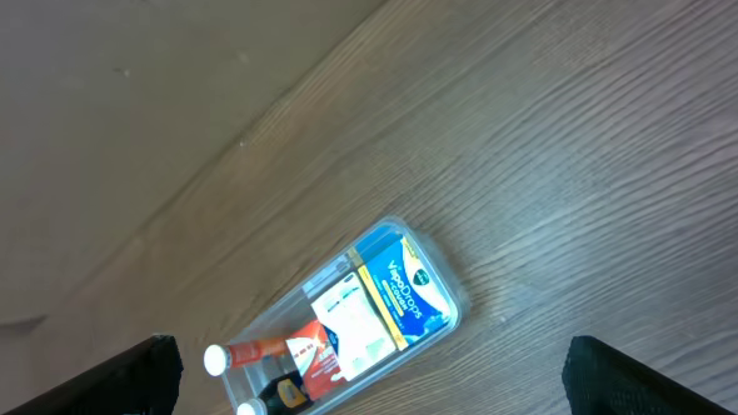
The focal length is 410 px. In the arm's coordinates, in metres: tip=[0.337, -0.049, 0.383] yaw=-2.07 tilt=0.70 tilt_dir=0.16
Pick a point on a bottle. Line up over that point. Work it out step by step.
Bottle: pixel (224, 356)
Where the gripper would land: (536, 277)
Gap right in the image ≈ -0.326 m
Gap up in the image ≈ -0.094 m
Image right, in the arm's axes = (cos(yaw), sin(yaw)) = (cos(-2.07), sin(-2.07)) = (-0.479, -0.878)
Image up, in the arm's axes = (-sin(yaw), cos(yaw)) = (0.878, -0.479)
Move = gap right * image right + gap up * image up = -0.326 * (-0.479, -0.878) + (-0.094) * (0.878, -0.479) = (0.074, 0.331) m
Target = tip + move = (0.337, -0.049) + (0.074, 0.331) = (0.411, 0.282) m
Length of the move = sqrt(0.074^2 + 0.331^2) = 0.339 m
Lined up to begin with (within 0.02 m)? 0.339 >= 0.02, so no
